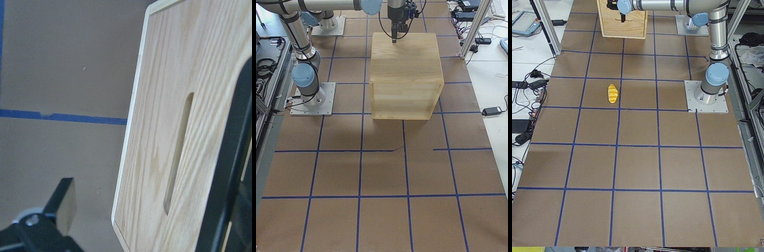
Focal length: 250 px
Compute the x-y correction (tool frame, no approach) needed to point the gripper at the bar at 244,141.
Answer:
right: 4.3 centimeters / up: 3.9 centimeters
